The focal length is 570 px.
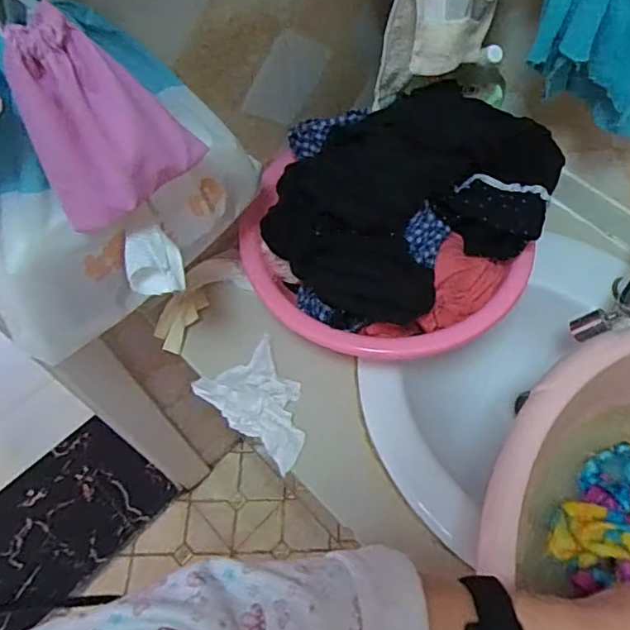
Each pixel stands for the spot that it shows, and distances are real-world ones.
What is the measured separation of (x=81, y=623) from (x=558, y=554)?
0.399 meters

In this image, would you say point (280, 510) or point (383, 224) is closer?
point (383, 224)

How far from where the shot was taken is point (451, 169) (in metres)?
0.602

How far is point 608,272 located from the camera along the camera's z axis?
778mm

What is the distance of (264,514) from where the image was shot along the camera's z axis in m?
1.353

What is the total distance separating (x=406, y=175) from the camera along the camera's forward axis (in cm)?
59.3

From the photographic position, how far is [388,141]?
0.576 metres

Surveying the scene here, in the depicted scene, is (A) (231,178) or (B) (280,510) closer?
(A) (231,178)

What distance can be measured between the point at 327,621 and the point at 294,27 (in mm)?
556

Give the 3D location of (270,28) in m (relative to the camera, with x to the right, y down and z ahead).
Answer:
(-0.046, -0.303, 0.575)

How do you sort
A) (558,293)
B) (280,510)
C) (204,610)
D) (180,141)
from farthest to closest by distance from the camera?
(280,510) > (558,293) > (180,141) > (204,610)

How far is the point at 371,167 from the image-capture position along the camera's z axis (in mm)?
580

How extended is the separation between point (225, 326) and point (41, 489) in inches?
34.07

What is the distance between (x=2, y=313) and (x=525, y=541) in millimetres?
488

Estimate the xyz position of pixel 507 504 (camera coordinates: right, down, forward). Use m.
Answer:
(0.150, 0.144, 0.445)

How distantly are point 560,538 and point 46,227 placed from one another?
0.493m

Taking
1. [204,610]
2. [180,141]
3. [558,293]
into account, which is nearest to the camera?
[204,610]

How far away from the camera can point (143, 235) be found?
0.469m

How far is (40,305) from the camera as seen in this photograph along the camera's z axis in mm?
494

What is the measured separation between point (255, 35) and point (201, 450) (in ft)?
3.197

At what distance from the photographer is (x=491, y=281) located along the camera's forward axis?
2.086ft

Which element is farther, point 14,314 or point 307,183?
point 307,183

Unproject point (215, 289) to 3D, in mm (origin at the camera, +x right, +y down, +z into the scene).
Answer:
(-123, -35, 733)
